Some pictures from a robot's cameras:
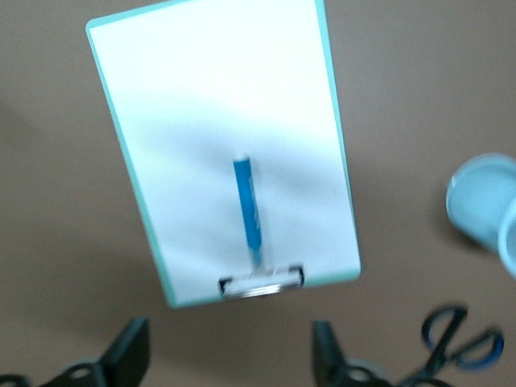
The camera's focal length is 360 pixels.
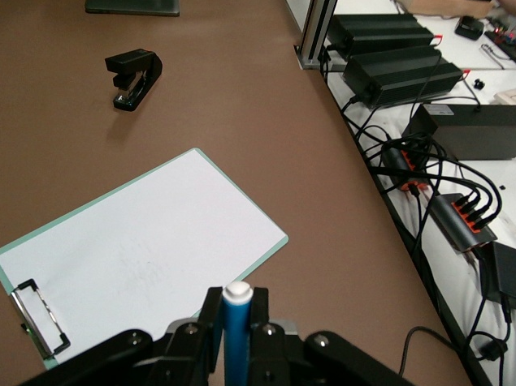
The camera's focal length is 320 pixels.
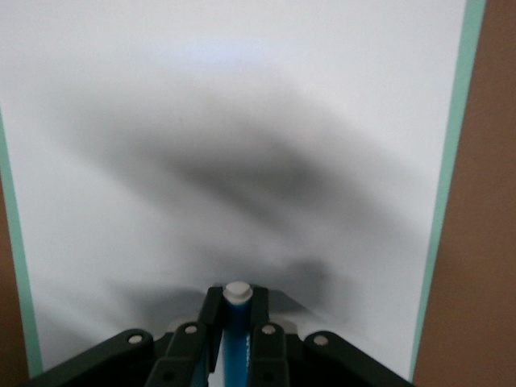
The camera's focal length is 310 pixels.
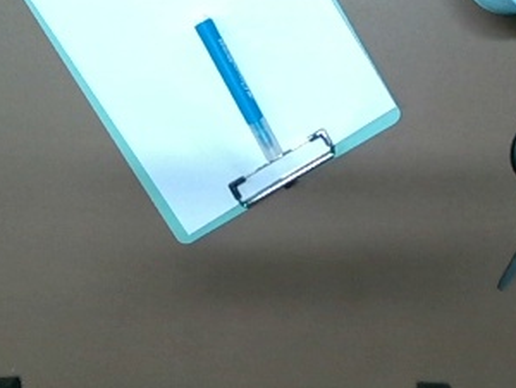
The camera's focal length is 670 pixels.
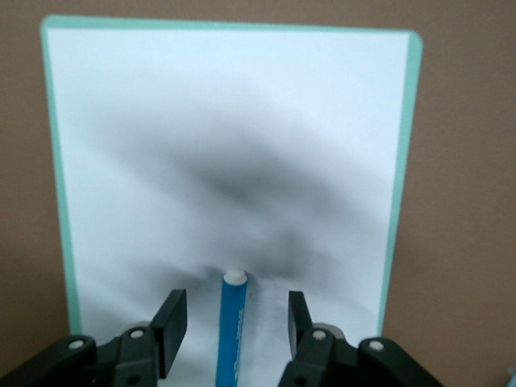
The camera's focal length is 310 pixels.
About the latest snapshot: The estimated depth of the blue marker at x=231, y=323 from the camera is 0.204 metres.
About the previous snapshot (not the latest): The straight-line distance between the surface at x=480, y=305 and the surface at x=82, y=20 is 0.424 metres.
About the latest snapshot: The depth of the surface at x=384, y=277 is 0.210 metres.
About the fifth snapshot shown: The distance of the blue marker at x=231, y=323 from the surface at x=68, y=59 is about 0.192 metres.
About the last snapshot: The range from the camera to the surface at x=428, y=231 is 0.204 metres.
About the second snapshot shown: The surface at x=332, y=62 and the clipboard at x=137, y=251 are 0.612 metres apart.
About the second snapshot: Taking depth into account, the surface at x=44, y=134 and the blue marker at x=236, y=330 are 0.511 metres apart.
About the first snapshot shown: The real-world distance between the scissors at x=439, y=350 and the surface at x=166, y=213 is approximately 0.351 metres.
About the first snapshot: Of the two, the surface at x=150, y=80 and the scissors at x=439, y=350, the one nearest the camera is the surface at x=150, y=80.
